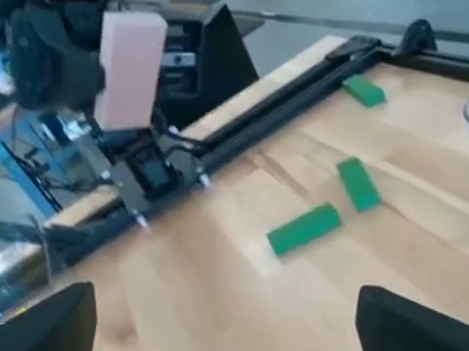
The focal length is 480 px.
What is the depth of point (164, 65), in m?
0.356
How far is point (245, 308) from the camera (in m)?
0.461
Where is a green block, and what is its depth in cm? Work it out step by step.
Location: (317, 221)
Endpoints: (270, 246), (338, 212)
Apparent size = √((338 - 270)² + (246 - 212)²) = 76 px
Actual size ≈ 7.6 cm
Distance from the camera = focal length × actual size / apparent size = 480 × 7.6 / 76 = 48.0 cm
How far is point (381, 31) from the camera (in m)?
2.532
